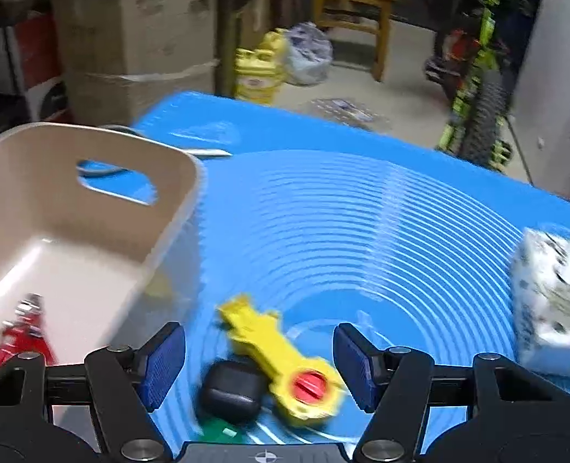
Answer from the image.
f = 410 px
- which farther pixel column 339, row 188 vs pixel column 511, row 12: pixel column 511, row 12
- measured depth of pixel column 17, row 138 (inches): 11.2
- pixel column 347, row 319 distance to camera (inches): 12.8
